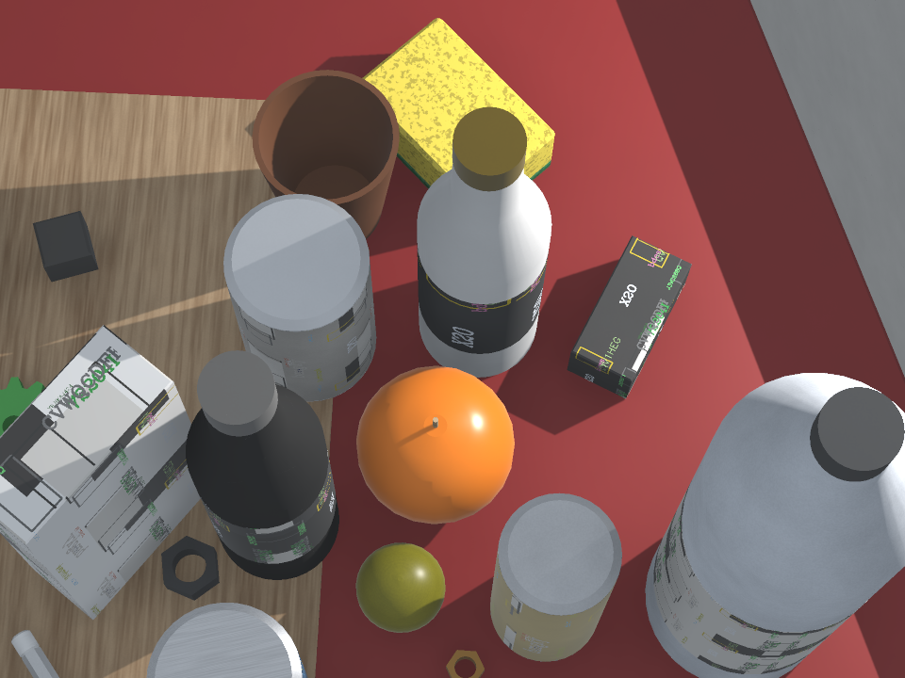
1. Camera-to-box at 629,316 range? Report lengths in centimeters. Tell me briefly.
101.7 cm from the camera.
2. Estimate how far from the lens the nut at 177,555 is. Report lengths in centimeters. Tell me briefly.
The depth is 99.9 cm.
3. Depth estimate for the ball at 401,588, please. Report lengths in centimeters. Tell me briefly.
The depth is 96.4 cm.
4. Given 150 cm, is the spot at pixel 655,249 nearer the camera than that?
yes
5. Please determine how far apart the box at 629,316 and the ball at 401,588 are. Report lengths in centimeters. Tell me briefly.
Close to 17.7 cm.
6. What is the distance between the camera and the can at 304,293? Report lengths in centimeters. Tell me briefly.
92.3 cm from the camera.
